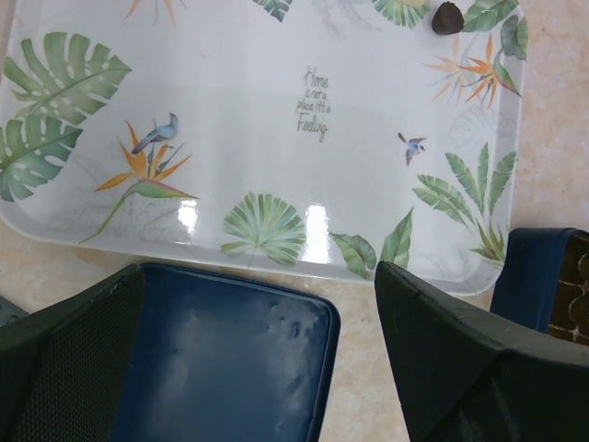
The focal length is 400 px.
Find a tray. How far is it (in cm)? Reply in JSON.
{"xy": [248, 110], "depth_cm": 33.2}
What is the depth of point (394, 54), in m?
0.370
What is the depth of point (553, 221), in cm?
42.4
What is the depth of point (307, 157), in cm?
34.4
